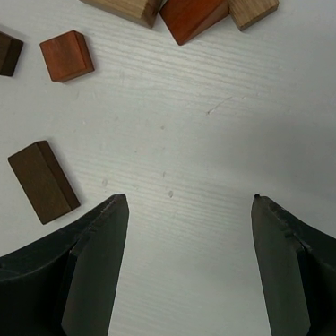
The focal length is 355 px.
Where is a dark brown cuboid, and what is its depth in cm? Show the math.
Position in the image: (43, 180)
Edge pixels: (26, 148), (62, 215)
Apparent size = sqrt((62 - 26)^2 + (215 - 148)^2) = 76 px
Physical size: about 5.8 cm
Depth = focal length * physical size / apparent size = 355 * 5.8 / 76 = 27.1 cm
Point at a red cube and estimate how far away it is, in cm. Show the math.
Position in the image: (67, 56)
Edge pixels: (60, 35), (74, 78)
Apparent size = sqrt((74 - 60)^2 + (78 - 35)^2) = 45 px
Physical size: about 3.2 cm
Depth = focal length * physical size / apparent size = 355 * 3.2 / 45 = 25.2 cm
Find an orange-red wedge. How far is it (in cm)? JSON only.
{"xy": [193, 1], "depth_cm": 22.6}
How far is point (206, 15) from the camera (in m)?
0.224
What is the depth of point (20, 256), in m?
0.083
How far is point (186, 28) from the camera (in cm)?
23.9
